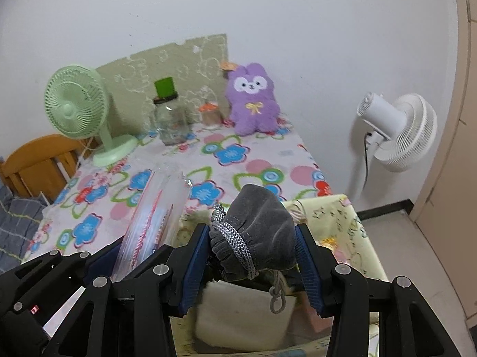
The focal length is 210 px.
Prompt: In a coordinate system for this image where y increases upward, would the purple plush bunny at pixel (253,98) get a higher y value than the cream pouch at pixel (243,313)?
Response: Yes.

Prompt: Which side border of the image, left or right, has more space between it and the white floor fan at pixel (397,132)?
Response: Left.

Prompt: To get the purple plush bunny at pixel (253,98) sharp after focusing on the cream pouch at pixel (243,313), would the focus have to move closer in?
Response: No.

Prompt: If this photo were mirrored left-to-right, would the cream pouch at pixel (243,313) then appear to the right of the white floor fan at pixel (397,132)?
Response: Yes.

